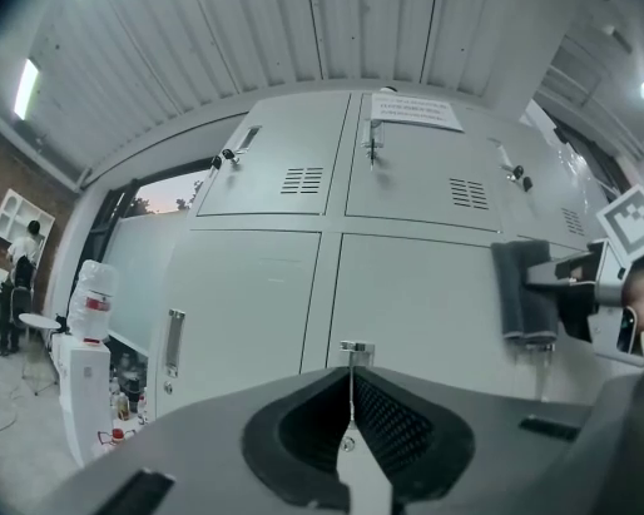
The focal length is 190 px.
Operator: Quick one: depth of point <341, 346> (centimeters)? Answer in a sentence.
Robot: The camera depth at point <341, 346> is 21.4 centimetres.
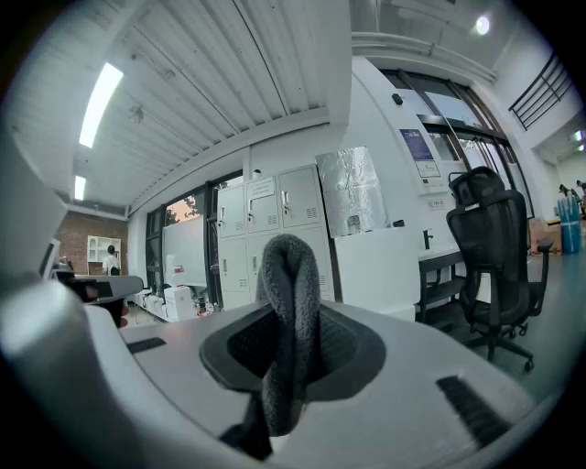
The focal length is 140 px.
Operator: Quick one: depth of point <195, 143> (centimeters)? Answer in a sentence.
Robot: The camera depth at point <195, 143> is 160.4 centimetres.
